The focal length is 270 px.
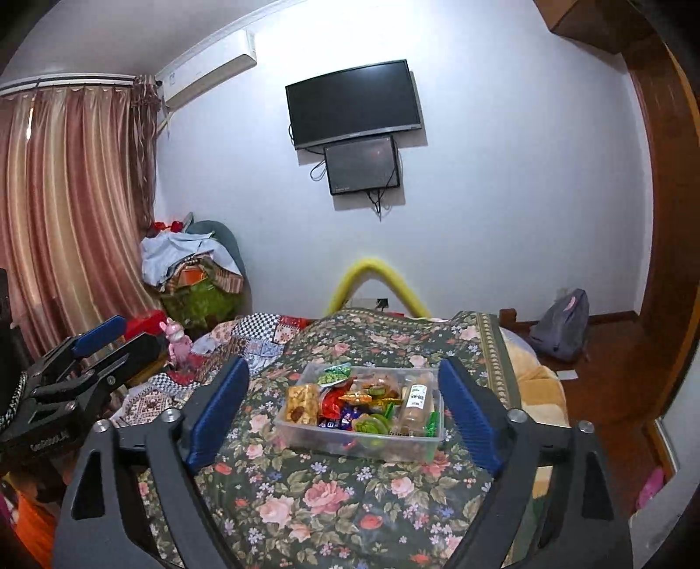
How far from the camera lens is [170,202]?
1.862 metres

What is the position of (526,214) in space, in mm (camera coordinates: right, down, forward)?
(1059, -433, 1242)

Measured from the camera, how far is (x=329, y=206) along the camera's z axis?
61.18 inches

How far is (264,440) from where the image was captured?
429 mm

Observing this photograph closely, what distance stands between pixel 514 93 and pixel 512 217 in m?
0.759

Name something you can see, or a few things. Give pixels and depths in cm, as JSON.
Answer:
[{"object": "container", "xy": [306, 433], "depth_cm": 37.1}]

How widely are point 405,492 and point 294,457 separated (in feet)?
0.634

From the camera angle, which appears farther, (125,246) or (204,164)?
(204,164)

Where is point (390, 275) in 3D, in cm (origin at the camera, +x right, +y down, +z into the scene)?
(28.8, -8.6, 159.3)

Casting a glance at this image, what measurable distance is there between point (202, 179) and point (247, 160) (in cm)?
43.9

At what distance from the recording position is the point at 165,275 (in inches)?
55.44

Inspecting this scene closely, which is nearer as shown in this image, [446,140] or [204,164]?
[446,140]

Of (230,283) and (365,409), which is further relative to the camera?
(230,283)

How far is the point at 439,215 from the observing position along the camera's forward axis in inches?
55.23

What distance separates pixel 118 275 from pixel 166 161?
41.21 inches

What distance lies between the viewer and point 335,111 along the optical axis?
1257 millimetres

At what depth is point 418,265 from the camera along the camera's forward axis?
1542mm

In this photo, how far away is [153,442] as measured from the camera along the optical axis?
2.12 inches
